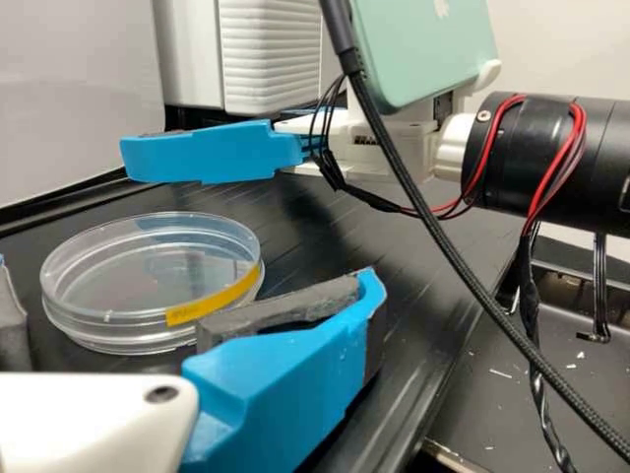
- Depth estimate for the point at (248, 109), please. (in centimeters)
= 40.4
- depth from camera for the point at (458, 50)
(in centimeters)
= 22.2
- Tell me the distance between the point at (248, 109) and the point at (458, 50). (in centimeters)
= 22.5
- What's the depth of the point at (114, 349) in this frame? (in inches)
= 6.8
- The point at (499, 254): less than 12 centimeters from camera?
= nope
